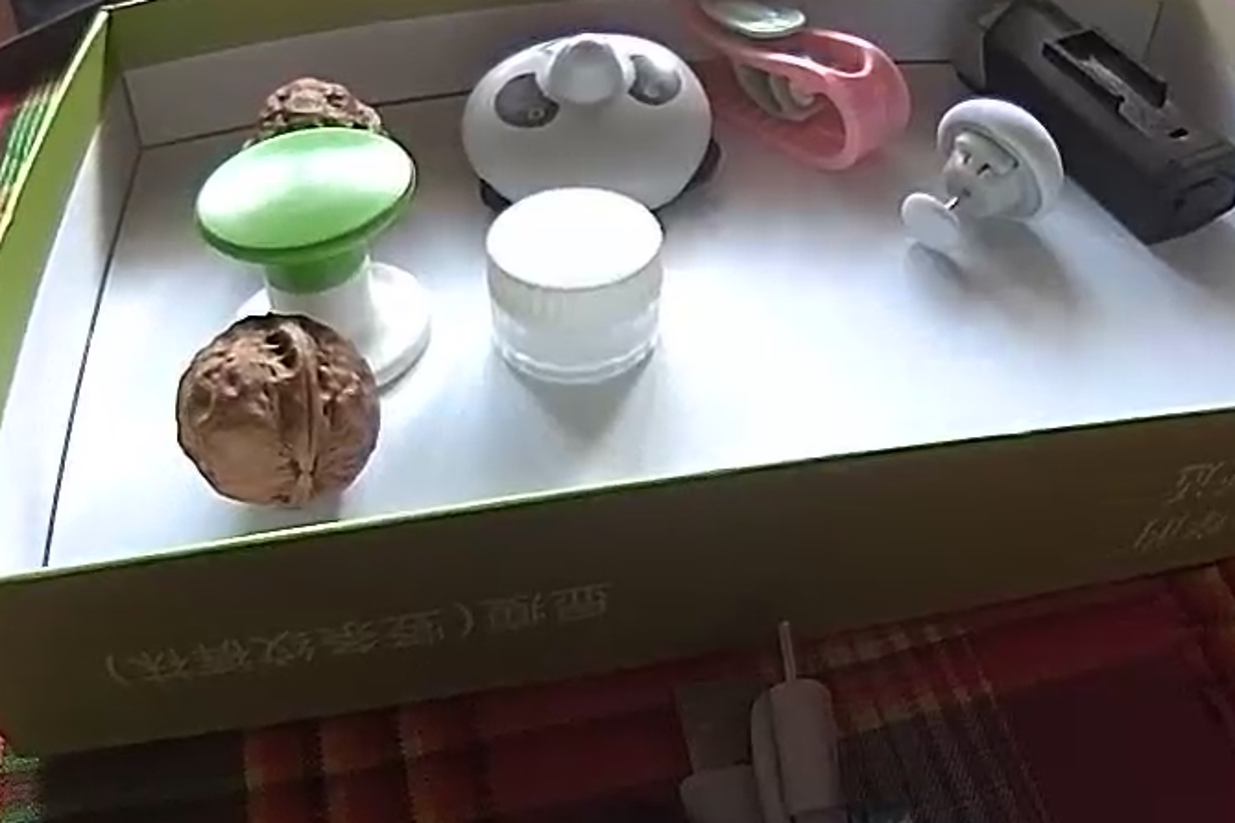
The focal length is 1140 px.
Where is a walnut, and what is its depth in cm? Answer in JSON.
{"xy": [275, 414], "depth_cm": 13.4}
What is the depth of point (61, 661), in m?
0.11
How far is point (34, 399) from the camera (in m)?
0.14
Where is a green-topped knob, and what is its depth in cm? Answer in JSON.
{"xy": [305, 203], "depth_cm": 14.5}
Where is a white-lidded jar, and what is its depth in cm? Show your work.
Pixel: (576, 274)
Endpoints: (488, 288), (661, 288)
Size in pixels = 661 - 488 = 173 px
True size ≈ 2.6 cm
Depth = focal length × true size / size in pixels = 1140 × 2.6 / 173 = 17.1 cm
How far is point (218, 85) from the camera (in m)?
0.20
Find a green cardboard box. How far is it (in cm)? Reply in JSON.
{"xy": [580, 589], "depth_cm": 12.4}
